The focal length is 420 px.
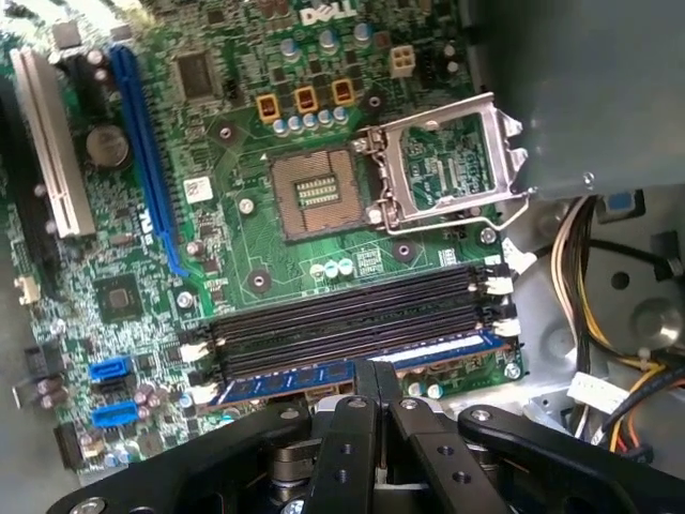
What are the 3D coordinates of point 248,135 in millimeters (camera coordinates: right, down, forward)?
(-47, -63, 208)

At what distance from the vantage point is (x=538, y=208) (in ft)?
0.734

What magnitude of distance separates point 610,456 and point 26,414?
24.2 cm

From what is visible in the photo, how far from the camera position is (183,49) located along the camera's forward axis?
204 millimetres

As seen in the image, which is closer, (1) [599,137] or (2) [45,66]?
(1) [599,137]

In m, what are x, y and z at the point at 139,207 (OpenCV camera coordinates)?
(-0.102, -0.027, 0.210)

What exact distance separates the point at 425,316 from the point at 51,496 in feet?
0.678

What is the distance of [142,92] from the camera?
8.03 inches

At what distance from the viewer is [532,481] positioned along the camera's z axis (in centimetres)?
9.6

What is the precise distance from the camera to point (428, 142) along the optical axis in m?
0.210

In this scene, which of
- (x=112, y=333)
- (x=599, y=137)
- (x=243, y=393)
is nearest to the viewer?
(x=599, y=137)

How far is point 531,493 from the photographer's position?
0.097 meters

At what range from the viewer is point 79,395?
0.218 meters

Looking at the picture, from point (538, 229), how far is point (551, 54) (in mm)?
96

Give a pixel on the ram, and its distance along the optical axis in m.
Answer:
(322, 375), 0.198 m

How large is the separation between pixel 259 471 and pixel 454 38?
0.205 m

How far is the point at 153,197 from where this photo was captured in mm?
201

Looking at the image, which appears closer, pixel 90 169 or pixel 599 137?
pixel 599 137

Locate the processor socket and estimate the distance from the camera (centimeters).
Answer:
(316, 193), 21.1 centimeters
